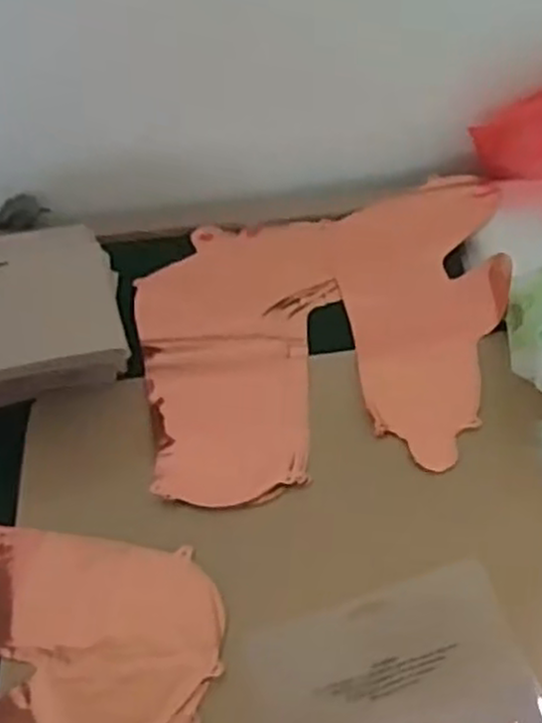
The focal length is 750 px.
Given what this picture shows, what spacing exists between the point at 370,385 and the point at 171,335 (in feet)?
0.749

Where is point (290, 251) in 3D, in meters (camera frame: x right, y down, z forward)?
(0.029, -0.117, 0.914)

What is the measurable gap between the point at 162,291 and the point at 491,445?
0.410 metres

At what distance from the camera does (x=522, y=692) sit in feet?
1.589

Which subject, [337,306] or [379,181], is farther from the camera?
[379,181]

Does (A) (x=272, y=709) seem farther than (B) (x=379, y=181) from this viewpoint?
No

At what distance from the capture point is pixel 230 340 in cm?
82.8

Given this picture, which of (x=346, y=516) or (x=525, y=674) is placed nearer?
(x=525, y=674)

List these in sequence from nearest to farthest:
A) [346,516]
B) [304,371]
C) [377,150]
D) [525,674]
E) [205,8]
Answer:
1. [525,674]
2. [346,516]
3. [304,371]
4. [205,8]
5. [377,150]

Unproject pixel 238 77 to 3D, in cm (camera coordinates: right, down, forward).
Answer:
(-2.4, -29.3, 91.8)

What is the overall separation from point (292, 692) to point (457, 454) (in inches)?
10.45

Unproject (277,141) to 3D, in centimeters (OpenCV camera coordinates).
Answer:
(1.7, -24.2, 95.7)

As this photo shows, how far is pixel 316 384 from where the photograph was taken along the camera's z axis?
753 millimetres

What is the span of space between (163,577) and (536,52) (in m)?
0.746

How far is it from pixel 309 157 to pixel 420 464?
453mm

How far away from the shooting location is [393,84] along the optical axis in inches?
36.68

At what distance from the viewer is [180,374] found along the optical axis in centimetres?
79.9

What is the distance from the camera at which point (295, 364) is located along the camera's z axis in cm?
78.5

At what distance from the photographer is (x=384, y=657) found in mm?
523

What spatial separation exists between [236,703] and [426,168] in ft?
2.264

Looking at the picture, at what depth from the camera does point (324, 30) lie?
0.902 meters

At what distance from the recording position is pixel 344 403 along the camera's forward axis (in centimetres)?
72.7

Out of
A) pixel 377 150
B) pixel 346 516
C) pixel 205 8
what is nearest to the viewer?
pixel 346 516
